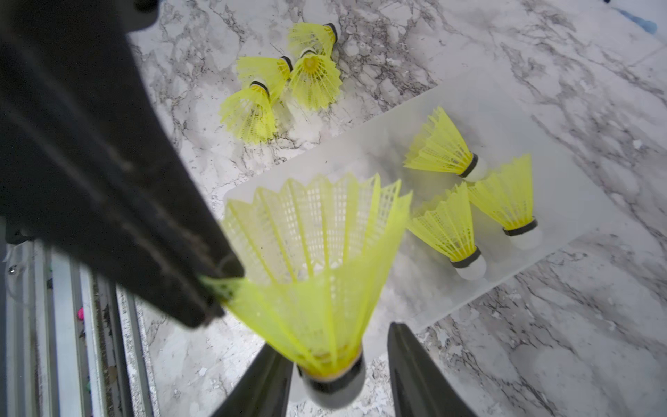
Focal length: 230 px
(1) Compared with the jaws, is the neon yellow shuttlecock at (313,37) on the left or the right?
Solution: Left
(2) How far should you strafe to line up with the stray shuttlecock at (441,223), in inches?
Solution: 3.4 in to the right
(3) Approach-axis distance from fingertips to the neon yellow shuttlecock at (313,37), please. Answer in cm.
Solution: 28.3 cm
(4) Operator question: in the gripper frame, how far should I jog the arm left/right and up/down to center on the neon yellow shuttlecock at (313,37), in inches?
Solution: 1.2 in to the left / 5.3 in up
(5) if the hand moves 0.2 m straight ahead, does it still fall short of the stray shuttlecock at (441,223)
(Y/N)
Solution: N
